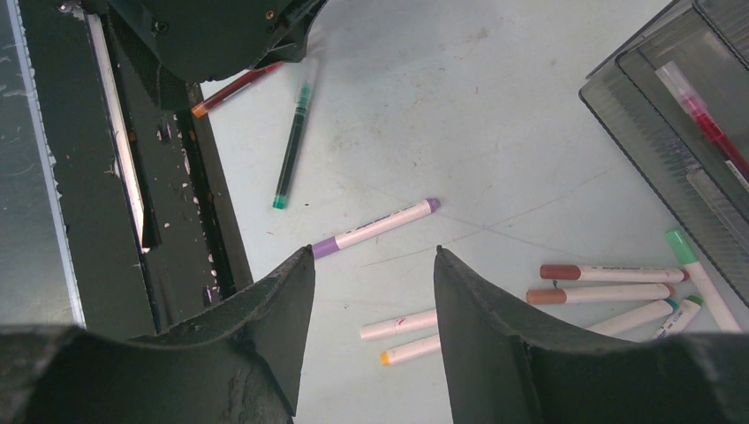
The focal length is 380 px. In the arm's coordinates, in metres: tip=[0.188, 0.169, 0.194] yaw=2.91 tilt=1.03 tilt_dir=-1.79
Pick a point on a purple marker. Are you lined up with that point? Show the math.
Purple marker: at (401, 216)
Spot straight below the gripper: (377, 259)
Offset right in the image ≈ 0.020 m
Offset up in the image ≈ 0.037 m
Image right, in the arm's axes = (cos(yaw), sin(yaw)) = (cos(2.91), sin(2.91)) = (-0.973, 0.230)
Image up, in the arm's axes = (-sin(yaw), cos(yaw)) = (-0.230, -0.973)
Move = offset right · image right + offset up · image up = 0.020 · (-0.973, 0.230) + 0.037 · (-0.230, -0.973) = (-0.028, -0.031) m
New position = tip + move = (0.188, 0.169) + (-0.028, -0.031) = (0.160, 0.138) m
Distance to move = √((-0.028)² + (-0.031)²) = 0.042 m
Lined up (within 0.02 m)? 0.042 ≥ 0.02, so no
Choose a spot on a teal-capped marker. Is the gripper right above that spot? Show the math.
Teal-capped marker: at (719, 309)
Spot straight below the gripper: (377, 259)
Offset right in the image ≈ 0.287 m
Offset up in the image ≈ -0.040 m
Image right, in the arm's axes = (cos(yaw), sin(yaw)) = (cos(2.91), sin(2.91)) = (-0.973, 0.230)
Image up, in the arm's axes = (-sin(yaw), cos(yaw)) = (-0.230, -0.973)
Move = offset right · image right + offset up · image up = 0.287 · (-0.973, 0.230) + (-0.040) · (-0.230, -0.973) = (-0.270, 0.105) m
New position = tip + move = (0.188, 0.169) + (-0.270, 0.105) = (-0.082, 0.274) m
Distance to move = √((-0.270)² + 0.105²) = 0.290 m
Lined up (within 0.02 m)? 0.290 ≥ 0.02, so no
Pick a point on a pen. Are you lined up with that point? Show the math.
Pen: at (310, 72)
Spot straight below the gripper: (377, 259)
Offset right in the image ≈ -0.064 m
Offset up in the image ≈ 0.172 m
Image right, in the arm's axes = (cos(yaw), sin(yaw)) = (cos(2.91), sin(2.91)) = (-0.973, 0.230)
Image up, in the arm's axes = (-sin(yaw), cos(yaw)) = (-0.230, -0.973)
Move = offset right · image right + offset up · image up = -0.064 · (-0.973, 0.230) + 0.172 · (-0.230, -0.973) = (0.023, -0.182) m
New position = tip + move = (0.188, 0.169) + (0.023, -0.182) = (0.211, -0.013) m
Distance to move = √(0.023² + (-0.182)²) = 0.183 m
Lined up (within 0.02 m)? 0.183 ≥ 0.02, so no
